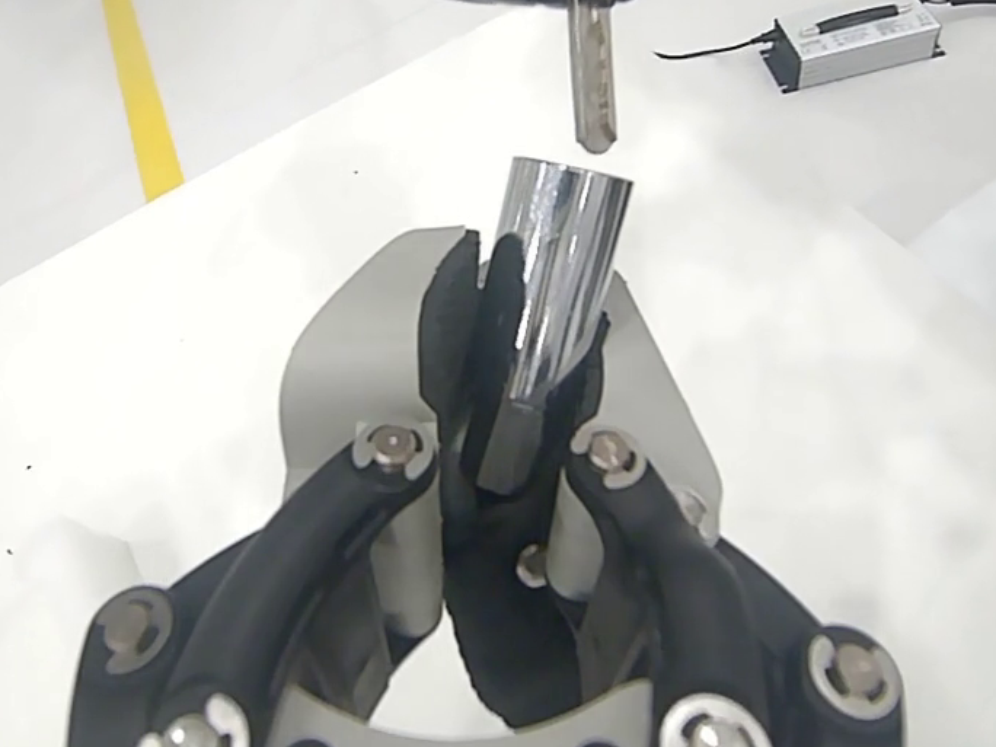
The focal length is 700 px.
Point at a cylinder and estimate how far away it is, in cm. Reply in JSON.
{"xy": [558, 227], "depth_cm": 10.3}
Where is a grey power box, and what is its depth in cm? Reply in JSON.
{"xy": [817, 47], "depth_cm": 123.8}
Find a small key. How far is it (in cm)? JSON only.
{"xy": [591, 41], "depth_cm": 11.0}
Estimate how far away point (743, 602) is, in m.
0.073
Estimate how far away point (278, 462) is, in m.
0.376
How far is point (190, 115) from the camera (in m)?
1.795
